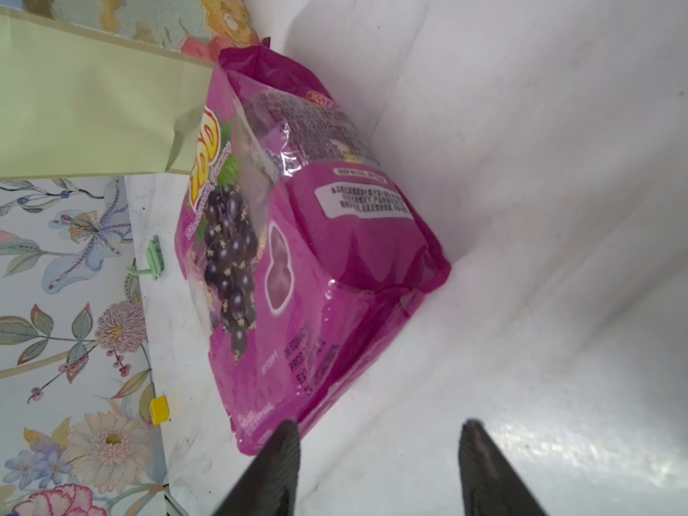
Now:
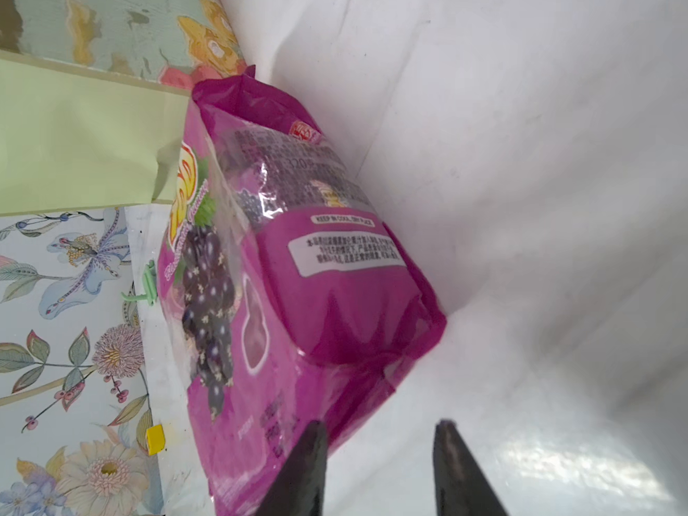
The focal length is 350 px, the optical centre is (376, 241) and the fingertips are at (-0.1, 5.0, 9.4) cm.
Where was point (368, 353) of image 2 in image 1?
[385, 285]
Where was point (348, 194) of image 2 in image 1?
[363, 154]
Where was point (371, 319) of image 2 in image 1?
[386, 262]
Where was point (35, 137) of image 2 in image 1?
[62, 101]
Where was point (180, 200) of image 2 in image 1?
[201, 164]
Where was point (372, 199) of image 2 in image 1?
[382, 162]
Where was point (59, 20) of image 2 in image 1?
out of view
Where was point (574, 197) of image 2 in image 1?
[566, 150]
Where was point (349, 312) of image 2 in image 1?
[367, 253]
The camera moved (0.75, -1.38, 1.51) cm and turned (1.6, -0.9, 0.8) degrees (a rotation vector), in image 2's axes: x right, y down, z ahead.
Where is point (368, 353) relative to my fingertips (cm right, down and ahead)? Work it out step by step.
Match in image 1: (385, 285)
Lens distortion: small
Corrected for the turn = (385, 285) rotated by (-1.6, 0.9, -0.8) degrees = (391, 295)
Parallax in y = 295 - 353 = -58 px
Pixels from centre = 295 - 241 = 54 px
Depth = (focal length * move down - pixels from centre * move ahead) / parallax = (350 * (-1.38) - 54 * 1.51) / (-58) = (-483 - 81.54) / (-58) = -564.54 / (-58) = 9.7 cm
Right of the camera ~ -0.2 cm
Down from the camera ~ 2.9 cm
Offset = (right, down, depth) - fingertips = (-0.2, 2.9, 9.7) - (-0.1, 5.0, 9.4) = (-0.1, -2.1, 0.3) cm
Between the fingers? maybe
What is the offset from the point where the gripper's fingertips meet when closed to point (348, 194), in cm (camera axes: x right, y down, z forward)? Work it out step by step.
Match in image 1: (363, 154)
Lens distortion: small, but non-square pixels can throw off triangulation
Depth by eye ~ 14.0 cm
Right of the camera ~ -1.1 cm
Down from the camera ~ -1.7 cm
Offset = (right, down, depth) - fingertips = (-1.1, -1.7, 14.0) - (-0.1, 5.0, 9.4) = (-1.0, -6.7, 4.6) cm
Between the fingers? no
